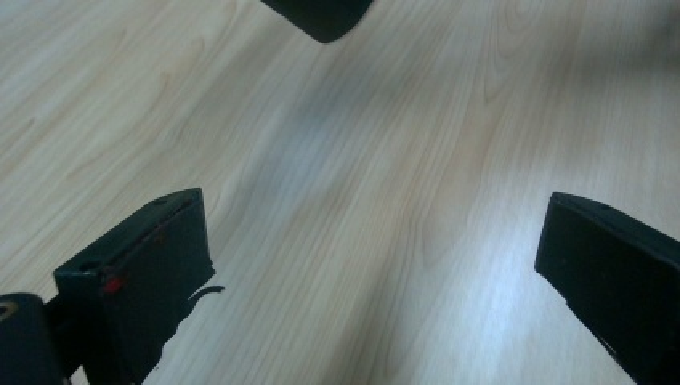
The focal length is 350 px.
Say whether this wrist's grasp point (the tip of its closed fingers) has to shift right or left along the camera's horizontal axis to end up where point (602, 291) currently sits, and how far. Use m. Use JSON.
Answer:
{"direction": "right", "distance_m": 0.046}

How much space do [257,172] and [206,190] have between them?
0.03 m

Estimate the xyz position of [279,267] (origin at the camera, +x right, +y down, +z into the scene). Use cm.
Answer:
(-3.3, 4.1, 19.2)

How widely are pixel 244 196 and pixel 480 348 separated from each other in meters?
0.15

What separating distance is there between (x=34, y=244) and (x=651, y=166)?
376mm

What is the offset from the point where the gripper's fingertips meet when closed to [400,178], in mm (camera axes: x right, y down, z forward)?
(27, -16, 102)

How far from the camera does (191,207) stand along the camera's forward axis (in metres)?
0.07

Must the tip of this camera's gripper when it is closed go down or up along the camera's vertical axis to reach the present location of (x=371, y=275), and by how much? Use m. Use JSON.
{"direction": "down", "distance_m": 0.037}

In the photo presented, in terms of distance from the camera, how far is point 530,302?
181 mm

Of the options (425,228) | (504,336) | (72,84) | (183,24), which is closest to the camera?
(504,336)

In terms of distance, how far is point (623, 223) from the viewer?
0.236ft

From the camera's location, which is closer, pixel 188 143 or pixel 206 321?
pixel 206 321

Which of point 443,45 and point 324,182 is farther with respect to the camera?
point 443,45

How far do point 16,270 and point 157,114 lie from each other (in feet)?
0.40

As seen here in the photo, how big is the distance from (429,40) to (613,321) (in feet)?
0.81

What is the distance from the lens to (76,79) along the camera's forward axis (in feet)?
0.85

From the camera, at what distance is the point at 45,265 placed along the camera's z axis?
195mm

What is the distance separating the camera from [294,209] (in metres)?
0.21

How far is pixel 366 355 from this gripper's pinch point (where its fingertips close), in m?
0.09

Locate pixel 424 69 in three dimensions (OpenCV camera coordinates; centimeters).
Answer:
(6.2, -9.1, 25.6)

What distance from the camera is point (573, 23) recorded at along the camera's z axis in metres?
0.28

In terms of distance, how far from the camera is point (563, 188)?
21.0 cm

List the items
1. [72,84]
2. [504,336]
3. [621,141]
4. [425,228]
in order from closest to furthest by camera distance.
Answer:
[504,336] < [425,228] < [621,141] < [72,84]

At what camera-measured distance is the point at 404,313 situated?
0.18m

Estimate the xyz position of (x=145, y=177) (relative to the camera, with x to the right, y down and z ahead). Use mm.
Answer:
(-123, -10, 219)

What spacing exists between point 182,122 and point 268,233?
10.5 centimetres

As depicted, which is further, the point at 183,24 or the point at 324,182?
the point at 183,24
